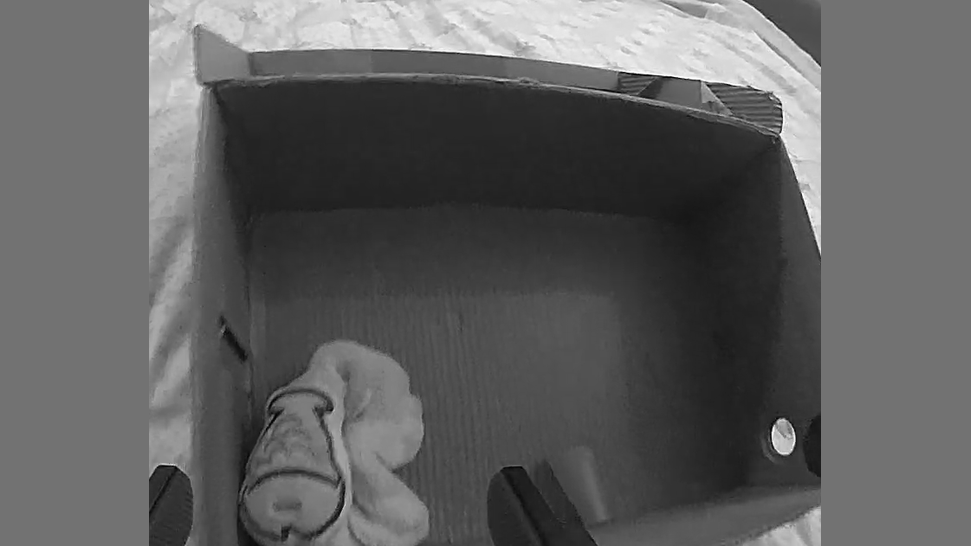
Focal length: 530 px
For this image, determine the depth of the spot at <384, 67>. Maybe 35.0 centimetres.
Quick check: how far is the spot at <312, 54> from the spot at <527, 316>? ~22.6 centimetres
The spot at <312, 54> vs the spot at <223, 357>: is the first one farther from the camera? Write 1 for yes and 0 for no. 1
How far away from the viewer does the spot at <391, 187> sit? Approximately 26.0 centimetres.
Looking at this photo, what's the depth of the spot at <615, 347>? Maybe 28.9 centimetres.
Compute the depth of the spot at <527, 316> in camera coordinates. Around 28.0 centimetres.
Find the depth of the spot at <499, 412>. The depth is 25.5 centimetres.
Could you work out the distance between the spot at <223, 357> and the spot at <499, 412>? It's about 13.7 centimetres.
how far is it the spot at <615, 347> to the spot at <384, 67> They're about 23.6 centimetres apart.
